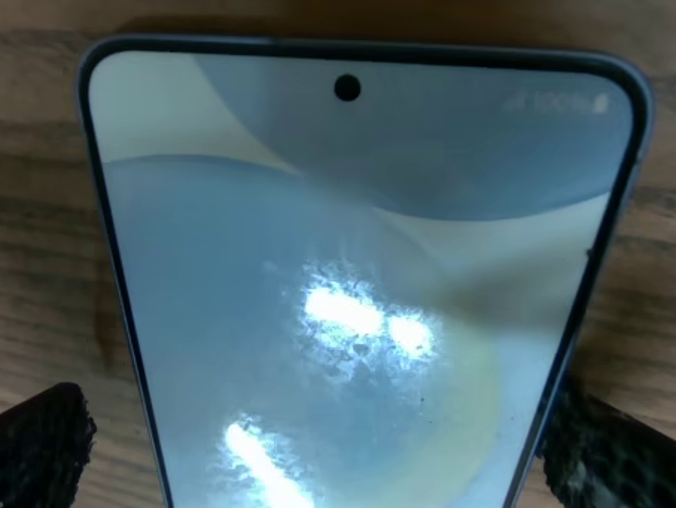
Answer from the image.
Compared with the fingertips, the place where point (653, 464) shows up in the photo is lower.
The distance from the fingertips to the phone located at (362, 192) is 5 cm.
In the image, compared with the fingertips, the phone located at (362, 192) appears higher.
